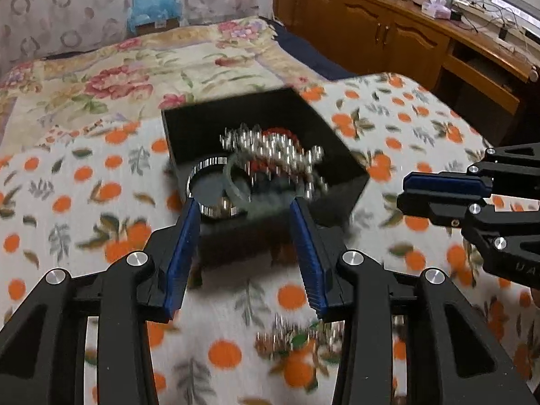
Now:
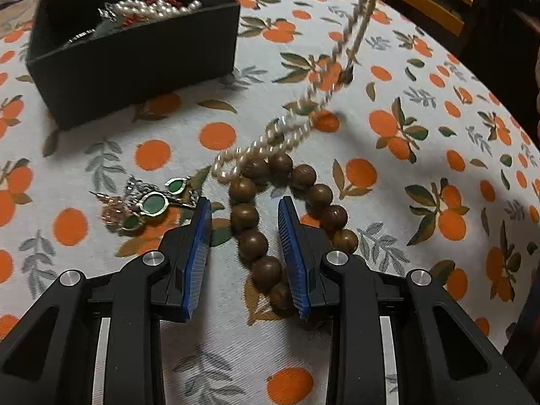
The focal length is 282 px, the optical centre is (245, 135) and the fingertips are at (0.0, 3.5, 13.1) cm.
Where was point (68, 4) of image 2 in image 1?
[191, 132]
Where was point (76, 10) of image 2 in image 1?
[197, 137]
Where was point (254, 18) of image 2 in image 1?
[356, 150]
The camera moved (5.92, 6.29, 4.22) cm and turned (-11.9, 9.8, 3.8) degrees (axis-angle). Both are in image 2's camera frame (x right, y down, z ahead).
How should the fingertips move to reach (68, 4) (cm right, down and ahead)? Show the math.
Match in image 1: (191, 132)
Lens distortion: too large to triangulate
Estimated depth: about 19.0 cm
Right of the camera: about -15.4 cm
Down from the camera: about -11.3 cm
From the fingertips = (right, down, depth) - fingertips = (-15.4, -11.3, 19.0) - (0.0, 3.5, 13.1) = (-15.4, -14.8, 5.9) cm
Between the fingers? no
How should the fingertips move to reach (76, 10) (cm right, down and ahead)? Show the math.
Match in image 1: (197, 137)
Lens distortion: too large to triangulate
Estimated depth: about 19.7 cm
Right of the camera: about -14.9 cm
Down from the camera: about -11.0 cm
From the fingertips = (right, down, depth) - fingertips = (-14.9, -11.0, 19.7) - (0.0, 3.5, 13.1) = (-14.9, -14.5, 6.6) cm
Between the fingers? no
